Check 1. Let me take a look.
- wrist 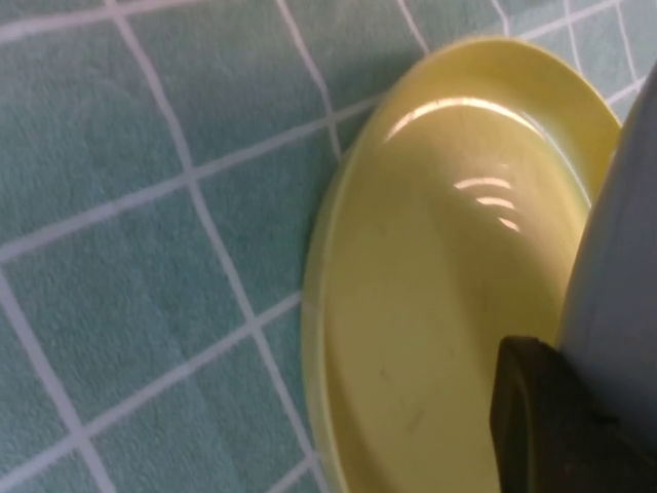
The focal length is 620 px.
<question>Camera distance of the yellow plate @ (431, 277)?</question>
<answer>0.198 meters</answer>
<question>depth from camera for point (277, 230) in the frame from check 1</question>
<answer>0.165 meters</answer>
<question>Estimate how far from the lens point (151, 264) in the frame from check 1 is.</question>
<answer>0.144 meters</answer>
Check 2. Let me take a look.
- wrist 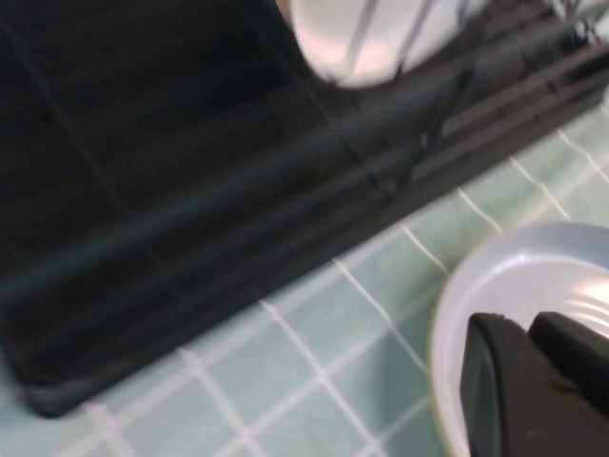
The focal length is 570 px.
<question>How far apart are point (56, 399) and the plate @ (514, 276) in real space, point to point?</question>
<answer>0.248 meters</answer>
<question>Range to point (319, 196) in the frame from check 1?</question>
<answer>0.175 meters</answer>
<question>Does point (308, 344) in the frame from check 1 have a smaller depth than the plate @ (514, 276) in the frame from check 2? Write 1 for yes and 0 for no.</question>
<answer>1</answer>
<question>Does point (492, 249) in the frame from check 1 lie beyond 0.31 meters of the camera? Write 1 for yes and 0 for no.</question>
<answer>0</answer>
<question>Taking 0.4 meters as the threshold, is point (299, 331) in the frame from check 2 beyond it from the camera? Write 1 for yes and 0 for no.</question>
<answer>0</answer>
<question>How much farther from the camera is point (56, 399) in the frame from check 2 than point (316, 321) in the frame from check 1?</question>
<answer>0.102 meters</answer>
